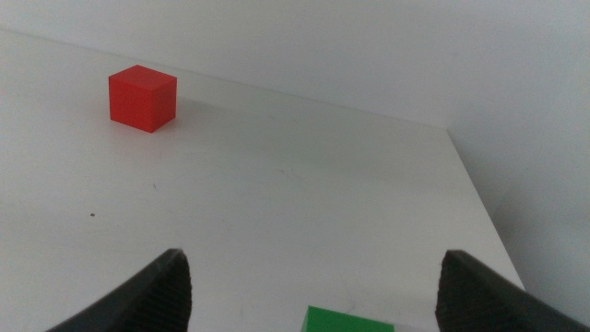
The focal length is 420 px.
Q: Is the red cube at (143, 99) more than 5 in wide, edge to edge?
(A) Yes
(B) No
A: B
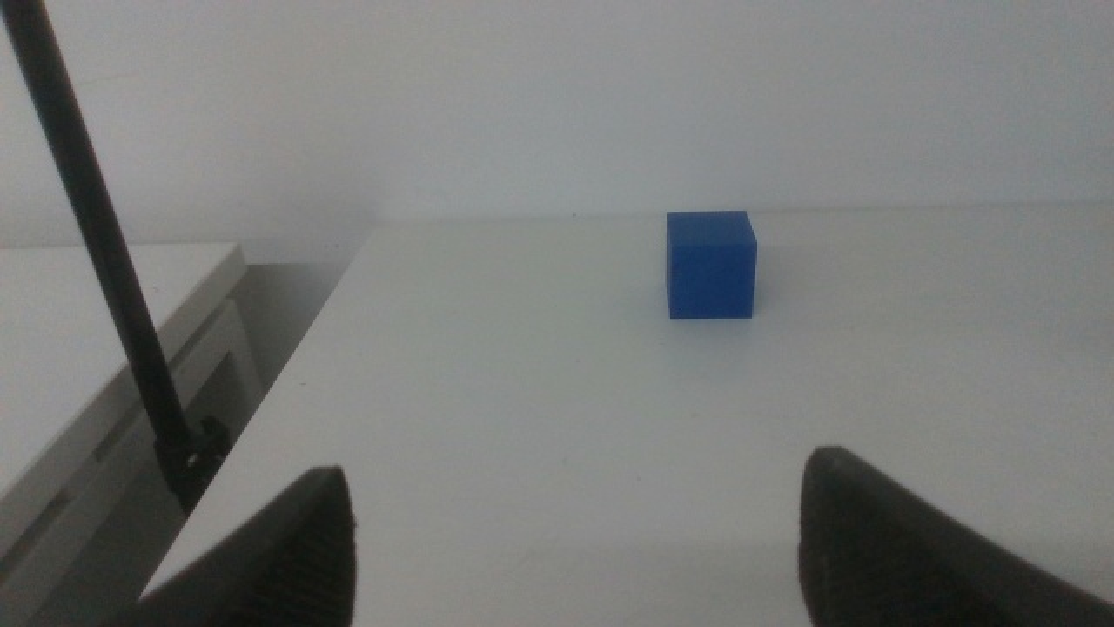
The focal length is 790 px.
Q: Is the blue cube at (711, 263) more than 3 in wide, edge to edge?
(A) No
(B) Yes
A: A
